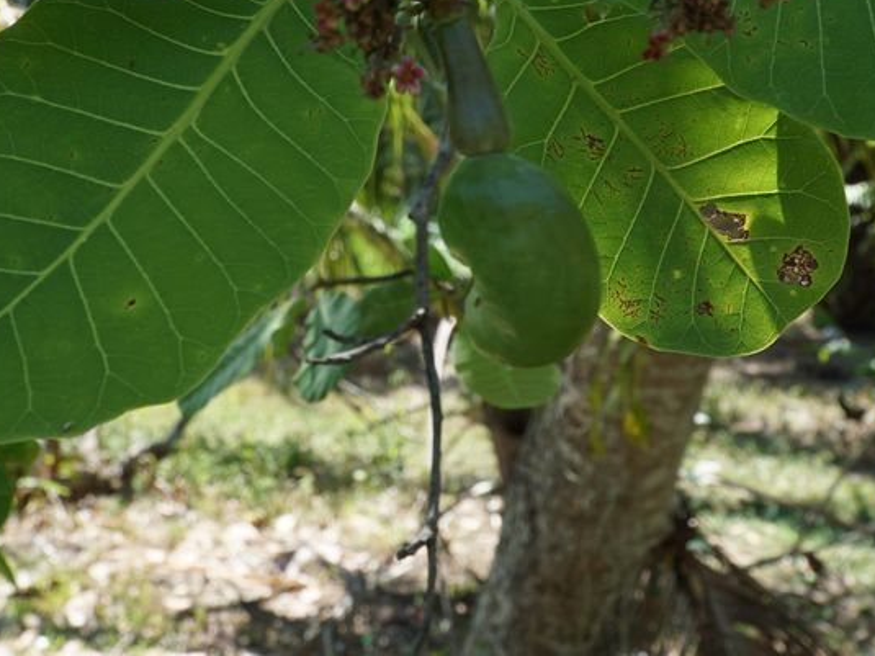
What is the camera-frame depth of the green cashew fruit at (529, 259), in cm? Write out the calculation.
Edges: (497, 154), (550, 364)
Actual size parallel to the image plane ≈ 3.9 cm
Apparent size = sqrt((550 - 497)^2 + (364 - 154)^2) = 217 px
Focal length ≈ 1680 px
Distance = focal length * actual size / apparent size = 1680 * 3.9 / 217 = 30.2 cm
